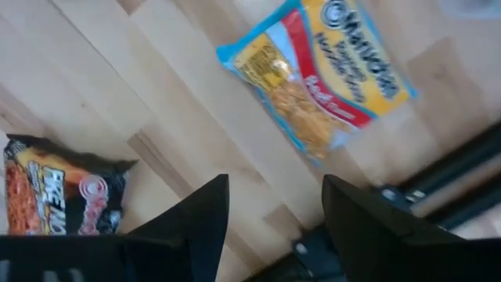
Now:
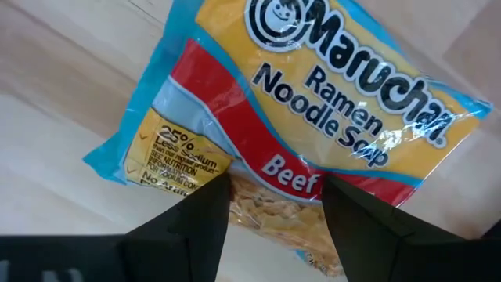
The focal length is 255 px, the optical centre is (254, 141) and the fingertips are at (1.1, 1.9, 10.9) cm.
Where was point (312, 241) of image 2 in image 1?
[316, 130]
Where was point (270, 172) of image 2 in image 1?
[309, 84]
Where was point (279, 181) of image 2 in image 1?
[312, 91]
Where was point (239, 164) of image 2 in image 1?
[296, 76]
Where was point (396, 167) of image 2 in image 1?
[367, 102]
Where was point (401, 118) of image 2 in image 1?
[375, 78]
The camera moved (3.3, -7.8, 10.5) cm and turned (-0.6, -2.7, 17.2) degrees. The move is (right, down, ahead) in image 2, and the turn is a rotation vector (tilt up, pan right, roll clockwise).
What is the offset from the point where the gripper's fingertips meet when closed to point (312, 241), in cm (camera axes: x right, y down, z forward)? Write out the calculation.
In image 1: (316, 130)
Lens distortion: small
With the camera's turn undone = (316, 130) rotated by (0.6, 2.7, -17.2) degrees = (322, 107)
Parallax in y = 107 − 241 = -134 px
Pixels from centre = 107 − 141 = -34 px
Depth = (focal length × move down − pixels from centre × move ahead) ÷ parallax = (255 × (-7.8) − (-34) × 10.5) ÷ (-134) = (-1989 − (-357)) ÷ (-134) = -1632 ÷ (-134) = 12.2 cm
Right of the camera = (x − centre x) × depth ÷ focal length = (312 − 254) × 12.2 ÷ 255 = 2.8 cm
Down from the camera = (y − centre y) × depth ÷ focal length = (241 − 141) × 12.2 ÷ 255 = 4.8 cm
From the fingertips = (right, down, depth) − fingertips = (2.8, 4.8, 12.2) − (1.1, 1.9, 10.9) = (1.7, 2.9, 1.3) cm
Between the fingers? no
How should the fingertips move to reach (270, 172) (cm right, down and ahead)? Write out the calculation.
In image 1: (309, 84)
Lens distortion: small
With the camera's turn undone = (309, 84) rotated by (0.6, 2.7, -17.2) degrees = (302, 65)
Parallax in y = 65 − 172 = -107 px
Pixels from centre = 65 − 141 = -76 px
Depth = (focal length × move down − pixels from centre × move ahead) ÷ parallax = (255 × (-7.8) − (-76) × 10.5) ÷ (-107) = (-1989 − (-798)) ÷ (-107) = -1191 ÷ (-107) = 11.1 cm
Right of the camera = (x − centre x) × depth ÷ focal length = (270 − 254) × 11.1 ÷ 255 = 0.7 cm
Down from the camera = (y − centre y) × depth ÷ focal length = (172 − 141) × 11.1 ÷ 255 = 1.3 cm
From the fingertips = (right, down, depth) − fingertips = (0.7, 1.3, 11.1) − (1.1, 1.9, 10.9) = (-0.4, -0.6, 0.2) cm
Between the fingers? yes
